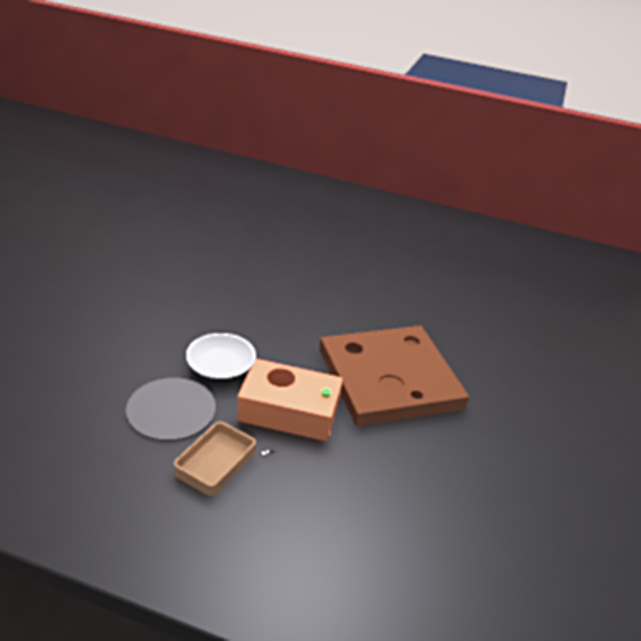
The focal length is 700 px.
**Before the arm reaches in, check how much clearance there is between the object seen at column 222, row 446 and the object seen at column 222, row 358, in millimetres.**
roughly 75 millimetres

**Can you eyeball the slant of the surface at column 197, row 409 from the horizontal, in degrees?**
roughly 0°

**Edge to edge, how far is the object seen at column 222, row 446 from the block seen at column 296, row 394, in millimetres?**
roughly 26 millimetres

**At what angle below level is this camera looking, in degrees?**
roughly 36°

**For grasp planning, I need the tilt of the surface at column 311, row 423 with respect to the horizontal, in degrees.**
roughly 90°

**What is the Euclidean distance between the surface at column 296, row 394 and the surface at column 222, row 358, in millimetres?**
roughly 141 millimetres

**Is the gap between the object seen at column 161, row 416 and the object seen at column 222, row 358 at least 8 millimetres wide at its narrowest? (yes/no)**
yes

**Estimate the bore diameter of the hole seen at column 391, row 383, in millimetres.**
roughly 32 millimetres

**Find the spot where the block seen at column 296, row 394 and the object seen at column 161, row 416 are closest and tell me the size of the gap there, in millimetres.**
roughly 28 millimetres

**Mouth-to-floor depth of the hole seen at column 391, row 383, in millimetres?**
roughly 4 millimetres

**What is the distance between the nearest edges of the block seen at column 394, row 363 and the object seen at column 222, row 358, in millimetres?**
roughly 92 millimetres

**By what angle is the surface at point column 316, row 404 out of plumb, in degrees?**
roughly 86°

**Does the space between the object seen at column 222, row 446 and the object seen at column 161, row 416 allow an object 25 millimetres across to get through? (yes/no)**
no

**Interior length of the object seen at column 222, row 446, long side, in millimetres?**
roughly 77 millimetres

